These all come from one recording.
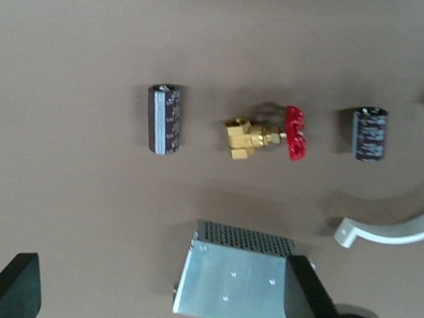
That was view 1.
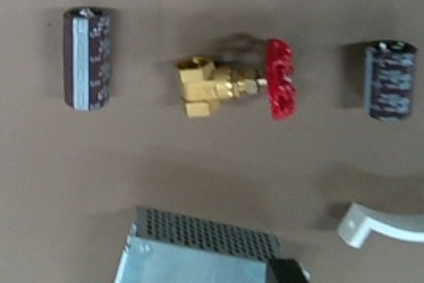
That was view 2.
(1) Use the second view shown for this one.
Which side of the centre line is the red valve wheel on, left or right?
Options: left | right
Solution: right
